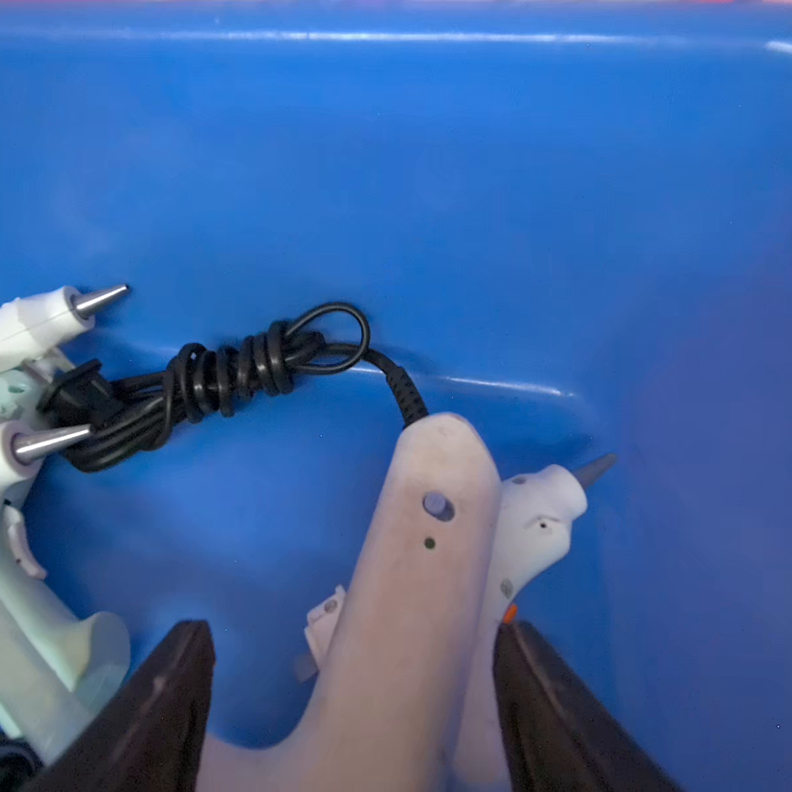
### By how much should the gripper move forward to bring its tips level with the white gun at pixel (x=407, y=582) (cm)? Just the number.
2.1

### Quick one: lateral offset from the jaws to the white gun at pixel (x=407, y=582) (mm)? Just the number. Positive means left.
-11

